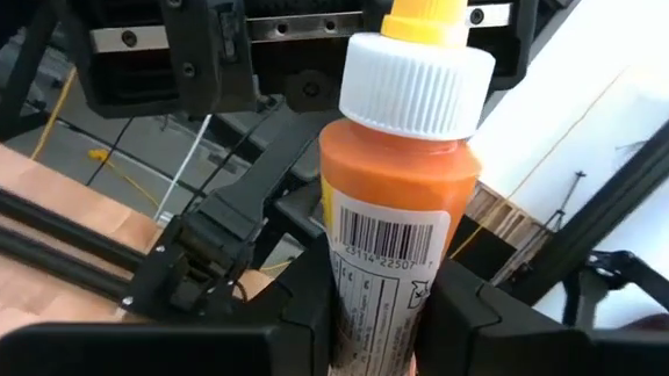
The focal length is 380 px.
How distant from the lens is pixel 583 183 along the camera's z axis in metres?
3.23

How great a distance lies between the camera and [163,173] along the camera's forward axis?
2.19 metres

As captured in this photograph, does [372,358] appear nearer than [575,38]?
Yes

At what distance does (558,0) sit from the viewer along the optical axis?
292.5 cm

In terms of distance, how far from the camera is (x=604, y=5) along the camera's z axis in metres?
2.80

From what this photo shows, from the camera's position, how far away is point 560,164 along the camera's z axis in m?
3.19

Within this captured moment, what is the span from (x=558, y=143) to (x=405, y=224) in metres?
3.56

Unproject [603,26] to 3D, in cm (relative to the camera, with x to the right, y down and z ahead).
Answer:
(202.7, -122.2, 282.1)

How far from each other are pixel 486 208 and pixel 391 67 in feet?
11.83

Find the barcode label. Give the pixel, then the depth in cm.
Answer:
(382, 262), 7.5 cm

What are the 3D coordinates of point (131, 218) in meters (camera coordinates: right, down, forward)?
(-0.311, 0.047, 0.571)

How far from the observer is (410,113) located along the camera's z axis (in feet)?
0.21

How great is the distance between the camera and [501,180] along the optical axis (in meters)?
3.25

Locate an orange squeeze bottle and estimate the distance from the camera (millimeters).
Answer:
(395, 170), 68 millimeters

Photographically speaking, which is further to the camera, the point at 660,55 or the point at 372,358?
the point at 660,55

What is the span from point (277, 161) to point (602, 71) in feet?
10.89

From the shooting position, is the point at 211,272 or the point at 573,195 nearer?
the point at 211,272

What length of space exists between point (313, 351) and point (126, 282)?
1.525 ft

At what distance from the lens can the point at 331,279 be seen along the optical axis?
83 mm
